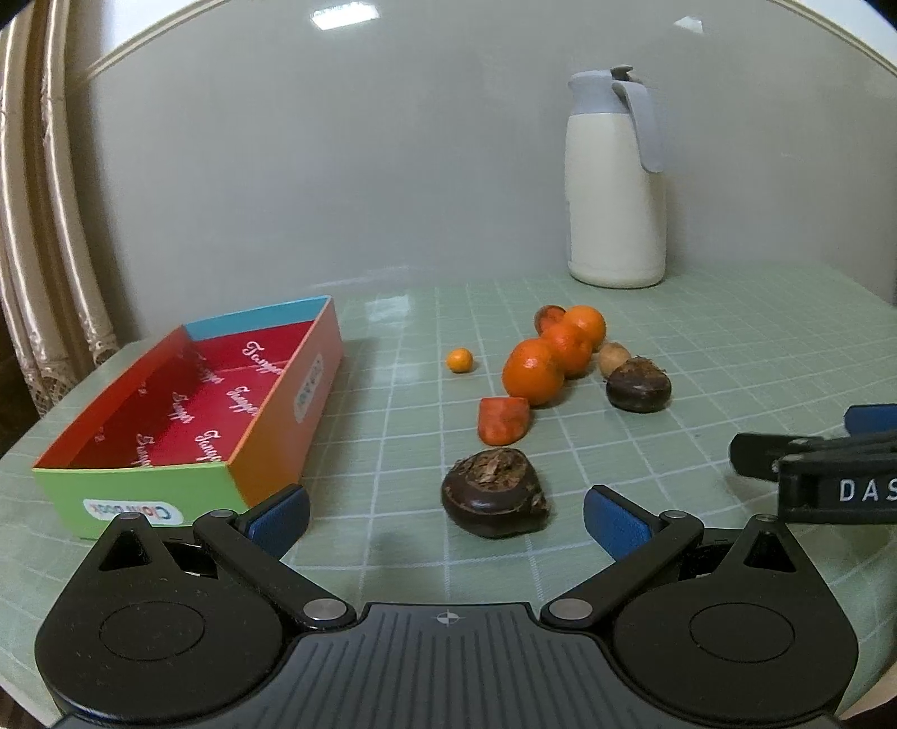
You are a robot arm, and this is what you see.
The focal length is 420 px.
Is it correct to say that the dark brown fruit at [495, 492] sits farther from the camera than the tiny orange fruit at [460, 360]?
No.
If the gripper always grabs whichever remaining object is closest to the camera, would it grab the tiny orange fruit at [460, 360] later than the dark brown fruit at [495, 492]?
Yes.
